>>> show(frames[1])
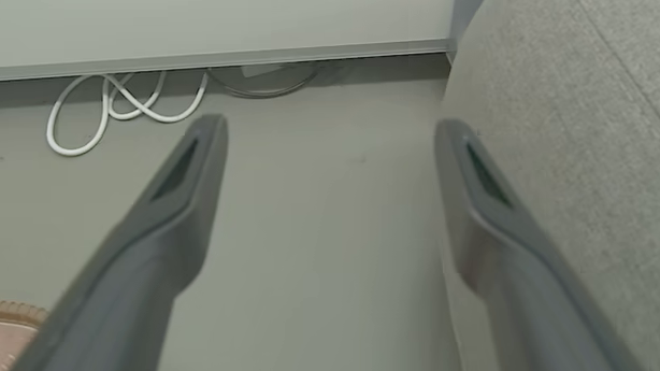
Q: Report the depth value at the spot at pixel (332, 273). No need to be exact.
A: approx. 53 cm
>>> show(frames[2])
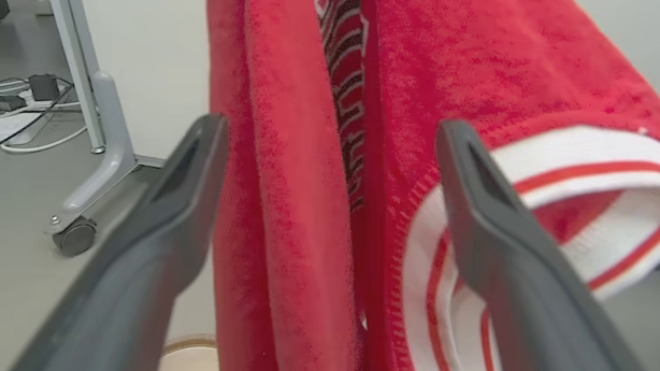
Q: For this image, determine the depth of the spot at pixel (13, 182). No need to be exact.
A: approx. 106 cm
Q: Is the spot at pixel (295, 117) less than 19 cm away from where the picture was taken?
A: yes
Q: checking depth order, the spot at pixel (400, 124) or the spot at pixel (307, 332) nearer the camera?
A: the spot at pixel (307, 332)
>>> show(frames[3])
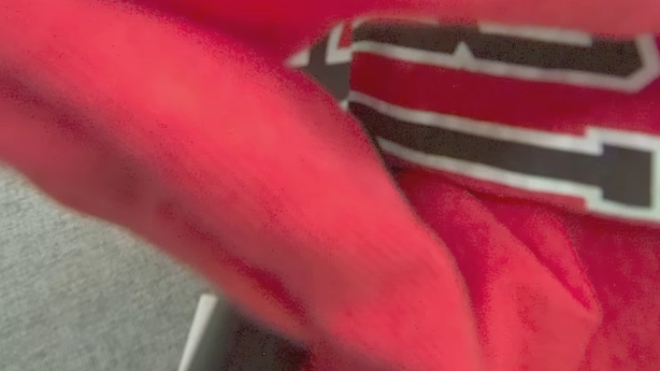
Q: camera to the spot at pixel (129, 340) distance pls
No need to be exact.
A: approx. 11 cm
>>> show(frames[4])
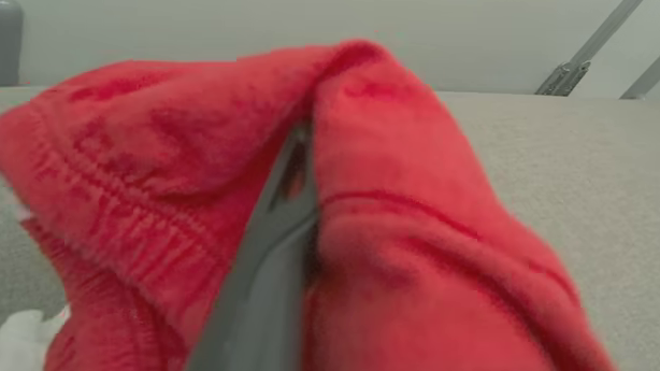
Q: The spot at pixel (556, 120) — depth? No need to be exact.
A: approx. 52 cm
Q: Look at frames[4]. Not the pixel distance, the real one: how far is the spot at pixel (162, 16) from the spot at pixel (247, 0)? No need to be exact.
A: approx. 10 cm
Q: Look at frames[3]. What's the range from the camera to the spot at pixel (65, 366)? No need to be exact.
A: approx. 11 cm
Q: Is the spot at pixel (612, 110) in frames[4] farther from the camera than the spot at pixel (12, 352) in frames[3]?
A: yes
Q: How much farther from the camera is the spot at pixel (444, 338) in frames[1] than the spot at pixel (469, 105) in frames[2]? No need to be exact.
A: 35 cm
